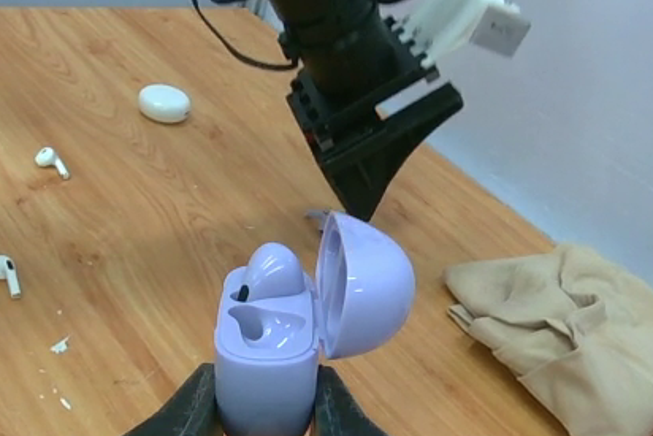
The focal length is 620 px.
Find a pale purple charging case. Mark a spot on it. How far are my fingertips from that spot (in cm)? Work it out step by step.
Where the fingertips would meet: at (268, 381), depth ≈ 14.9 cm
Pale purple charging case: at (354, 305), depth ≈ 11.4 cm
Forward = object depth − fingertip depth = 11.4 − 14.9 = -3.5 cm
Right of the fingertips ≈ 1.7 cm
Down from the fingertips ≈ -1.9 cm
Straight-line distance = √(forward² + right² + down²) = √((-3.5)² + 1.7² + (-1.9)²) = 4.3 cm
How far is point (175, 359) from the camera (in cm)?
38.3
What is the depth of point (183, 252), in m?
0.457
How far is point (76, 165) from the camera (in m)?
0.501
